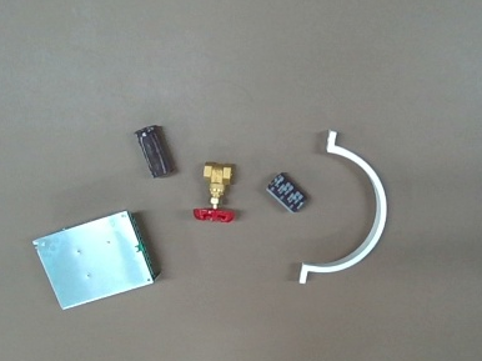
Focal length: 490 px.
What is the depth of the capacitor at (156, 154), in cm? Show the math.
Actual size ≈ 6.4 cm
Edge pixels: (147, 128), (165, 177)
Size in pixels = √((165 − 147)² + (177 − 128)²) = 52 px
Distance from the camera = focal length × actual size / size in pixels = 490 × 6.4 / 52 = 60.3 cm
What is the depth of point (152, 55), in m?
0.596
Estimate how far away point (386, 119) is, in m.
0.607
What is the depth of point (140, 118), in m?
0.612
